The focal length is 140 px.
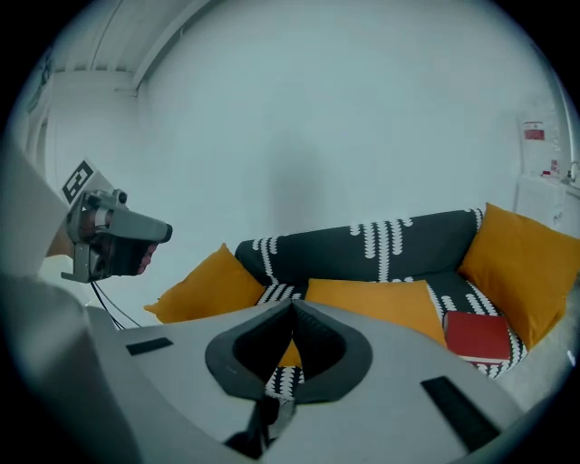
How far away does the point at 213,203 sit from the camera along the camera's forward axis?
2.981ft

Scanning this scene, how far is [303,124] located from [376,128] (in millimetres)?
340

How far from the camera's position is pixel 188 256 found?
128.8cm

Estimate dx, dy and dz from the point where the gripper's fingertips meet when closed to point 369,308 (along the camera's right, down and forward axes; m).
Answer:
(0.267, 0.203, 0.285)

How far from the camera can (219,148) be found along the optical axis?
72.4 centimetres

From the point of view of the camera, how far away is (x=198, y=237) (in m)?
1.12

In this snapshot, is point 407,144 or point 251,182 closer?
point 407,144

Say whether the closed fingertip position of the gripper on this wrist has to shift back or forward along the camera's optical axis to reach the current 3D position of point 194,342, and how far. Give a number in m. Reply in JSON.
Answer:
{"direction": "back", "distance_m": 0.061}

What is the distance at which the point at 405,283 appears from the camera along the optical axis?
0.43 metres

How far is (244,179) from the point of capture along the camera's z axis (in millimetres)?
765

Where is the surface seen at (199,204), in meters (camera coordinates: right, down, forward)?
(-0.732, -0.226, 0.957)

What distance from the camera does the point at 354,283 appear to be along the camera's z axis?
51.1 cm

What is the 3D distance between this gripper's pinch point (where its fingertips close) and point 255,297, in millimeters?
745

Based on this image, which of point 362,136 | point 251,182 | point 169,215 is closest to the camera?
point 362,136

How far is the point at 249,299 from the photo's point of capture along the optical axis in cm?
70.4

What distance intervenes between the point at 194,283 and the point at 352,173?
884mm

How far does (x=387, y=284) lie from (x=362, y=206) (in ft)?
1.23

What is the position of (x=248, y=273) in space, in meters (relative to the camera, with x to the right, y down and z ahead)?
(-0.270, 0.253, 0.813)

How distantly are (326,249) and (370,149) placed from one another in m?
0.53

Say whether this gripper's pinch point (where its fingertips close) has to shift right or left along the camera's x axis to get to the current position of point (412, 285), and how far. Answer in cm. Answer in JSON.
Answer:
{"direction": "right", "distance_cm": 47.2}

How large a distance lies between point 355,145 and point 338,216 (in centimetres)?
35.3

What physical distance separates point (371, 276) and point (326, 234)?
1.075 feet

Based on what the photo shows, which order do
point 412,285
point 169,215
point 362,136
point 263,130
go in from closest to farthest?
point 412,285 < point 362,136 < point 263,130 < point 169,215

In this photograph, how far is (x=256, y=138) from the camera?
0.64m

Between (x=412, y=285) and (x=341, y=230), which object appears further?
(x=341, y=230)

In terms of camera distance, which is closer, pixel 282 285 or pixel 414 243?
pixel 414 243

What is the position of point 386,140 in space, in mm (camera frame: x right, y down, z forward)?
(424, -413, 475)
